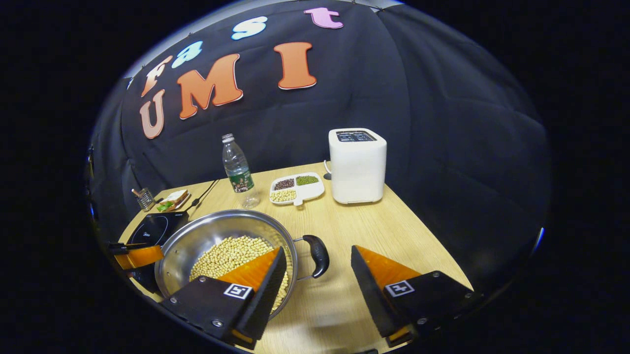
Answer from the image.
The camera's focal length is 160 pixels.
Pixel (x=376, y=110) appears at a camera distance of 24.7 inches.
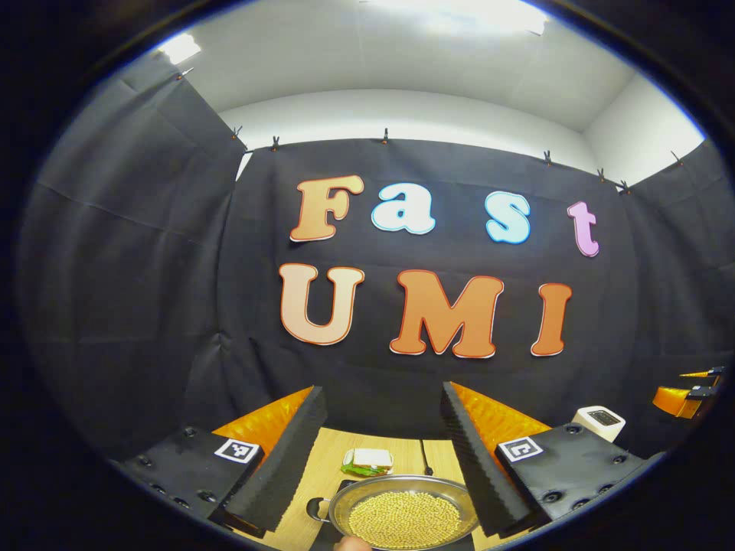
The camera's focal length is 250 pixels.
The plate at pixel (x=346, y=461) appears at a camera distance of 20.0 inches.
